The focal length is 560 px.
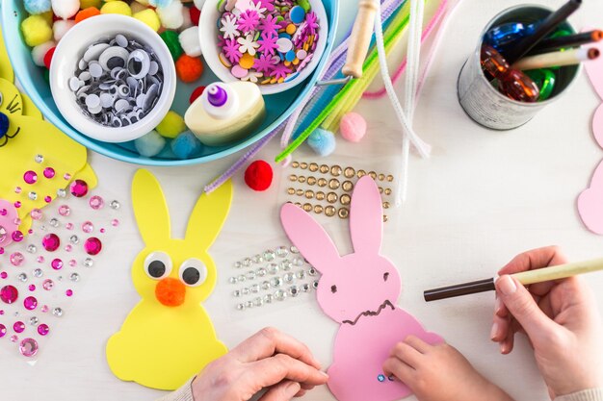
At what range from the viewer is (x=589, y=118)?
0.65 meters

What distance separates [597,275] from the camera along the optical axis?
63 centimetres

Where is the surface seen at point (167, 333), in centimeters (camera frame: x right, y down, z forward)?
(-15, 15, 63)

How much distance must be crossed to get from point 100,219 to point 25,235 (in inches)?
3.5

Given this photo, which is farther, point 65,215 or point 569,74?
point 65,215

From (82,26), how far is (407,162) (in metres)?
0.38

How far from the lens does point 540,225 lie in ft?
2.11

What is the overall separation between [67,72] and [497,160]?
1.59 ft

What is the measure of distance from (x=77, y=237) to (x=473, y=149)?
1.56 ft

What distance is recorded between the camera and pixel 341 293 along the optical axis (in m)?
0.63

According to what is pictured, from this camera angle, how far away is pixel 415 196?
65 centimetres

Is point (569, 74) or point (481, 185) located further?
point (481, 185)

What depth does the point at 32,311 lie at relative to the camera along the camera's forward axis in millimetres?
648

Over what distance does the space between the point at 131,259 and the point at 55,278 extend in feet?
0.30

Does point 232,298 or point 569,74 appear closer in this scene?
point 569,74

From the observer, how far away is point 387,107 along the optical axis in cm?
66

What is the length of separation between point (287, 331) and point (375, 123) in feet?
0.86

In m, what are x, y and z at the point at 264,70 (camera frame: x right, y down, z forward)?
(-0.04, -0.14, 0.61)

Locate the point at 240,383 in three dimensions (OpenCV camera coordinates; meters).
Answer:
(-0.06, 0.18, 0.55)

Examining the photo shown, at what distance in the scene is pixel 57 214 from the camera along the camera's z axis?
660 millimetres

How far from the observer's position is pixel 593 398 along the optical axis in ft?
1.82
